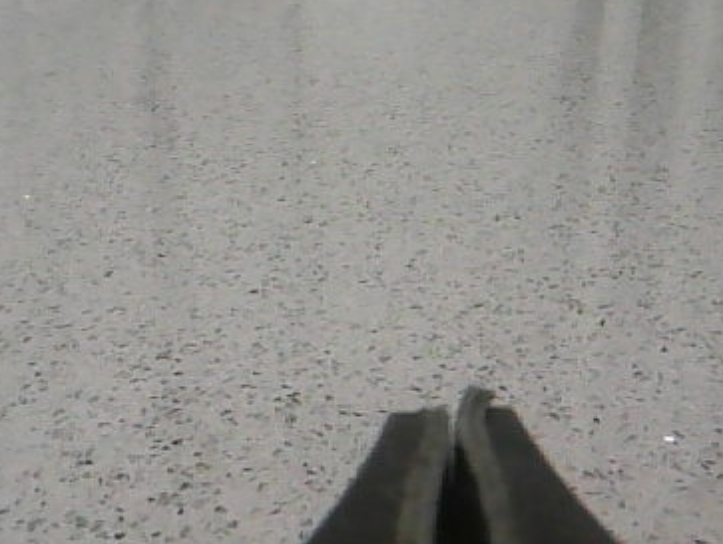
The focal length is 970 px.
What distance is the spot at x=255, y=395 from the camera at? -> Looks like 25.1 cm.
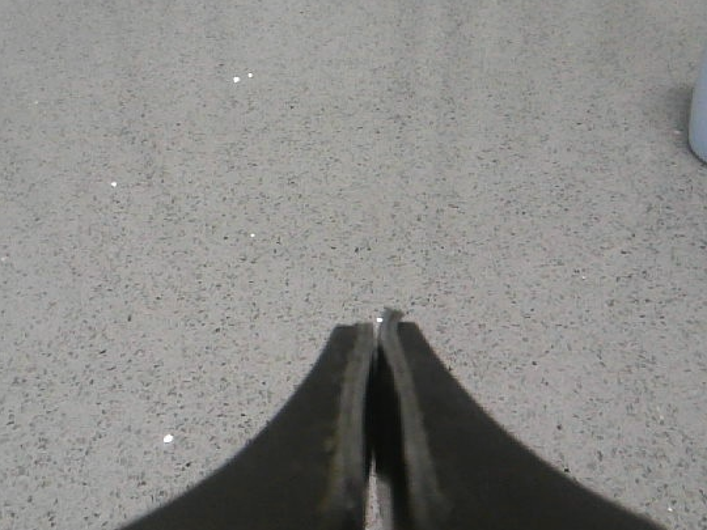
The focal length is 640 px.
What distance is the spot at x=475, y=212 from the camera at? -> Looks like 38.5 cm.
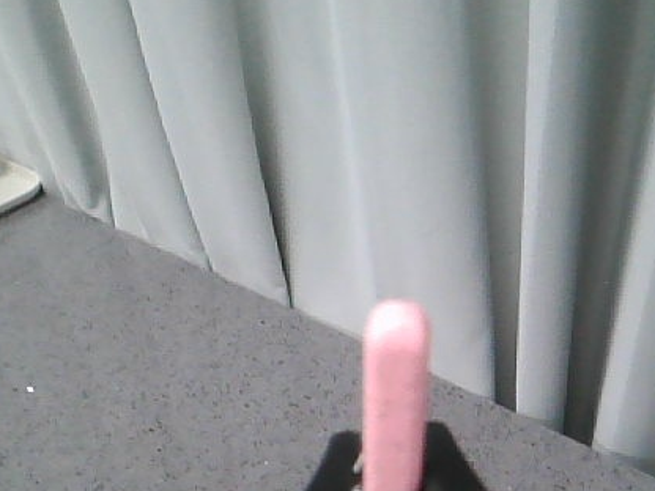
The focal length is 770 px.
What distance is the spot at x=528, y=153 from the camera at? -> Looks like 43.8 cm.
